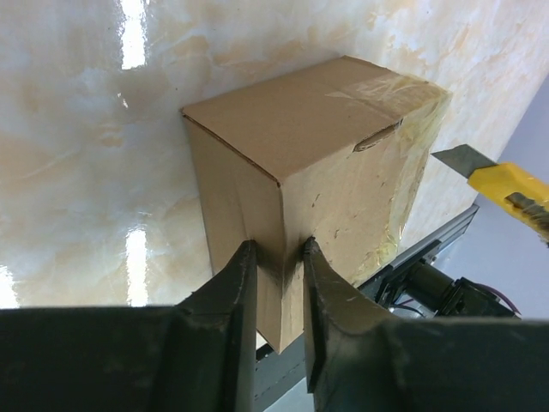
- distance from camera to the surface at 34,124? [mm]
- It's about 101 millimetres away.
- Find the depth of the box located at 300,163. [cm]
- The depth is 10.5 centimetres.
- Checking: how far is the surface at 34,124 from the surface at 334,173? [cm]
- Somewhere around 9.6 centimetres.
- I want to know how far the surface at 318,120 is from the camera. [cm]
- Roughly 12.4 centimetres from the viewpoint.
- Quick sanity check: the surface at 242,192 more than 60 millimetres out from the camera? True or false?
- True
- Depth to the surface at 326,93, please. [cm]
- About 14.1 centimetres from the camera.
